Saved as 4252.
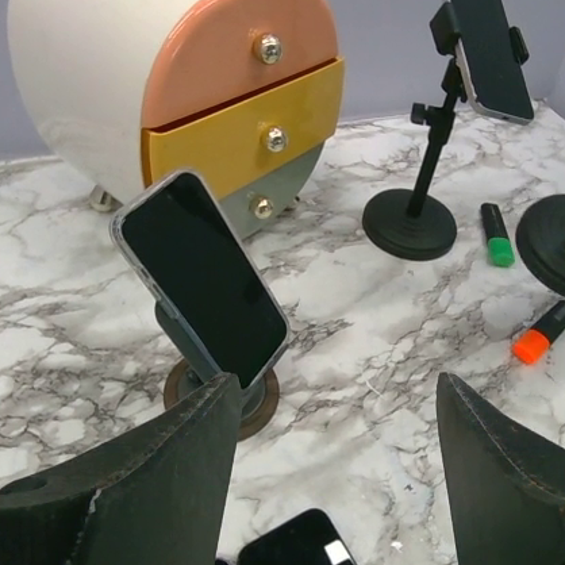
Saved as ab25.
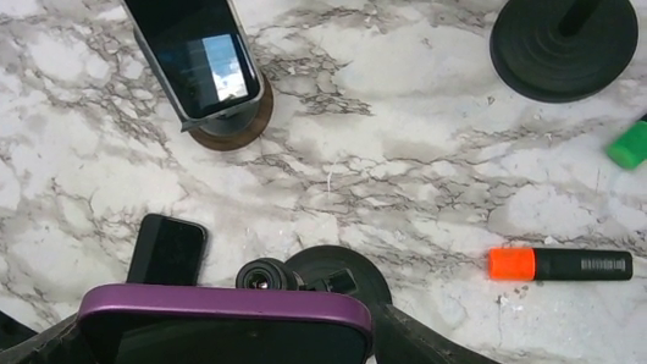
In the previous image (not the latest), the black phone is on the right.
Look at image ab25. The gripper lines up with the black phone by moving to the left.
